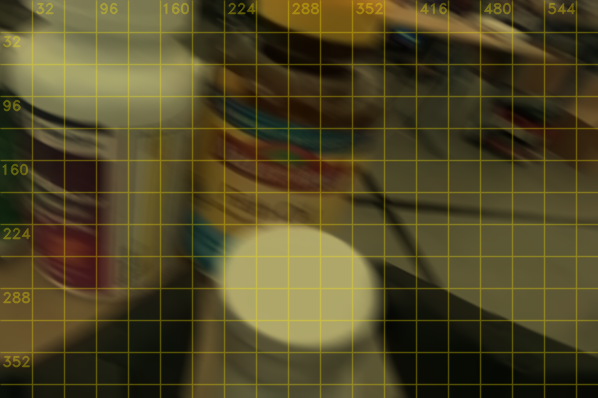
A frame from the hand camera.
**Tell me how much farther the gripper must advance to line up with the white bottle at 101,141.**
3.8 cm

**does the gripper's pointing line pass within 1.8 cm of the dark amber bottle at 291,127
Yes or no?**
no

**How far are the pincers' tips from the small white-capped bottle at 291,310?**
2.3 cm

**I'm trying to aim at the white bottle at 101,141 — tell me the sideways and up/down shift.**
left by 5.7 cm; up by 2.8 cm

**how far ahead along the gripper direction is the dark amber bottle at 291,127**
5.2 cm

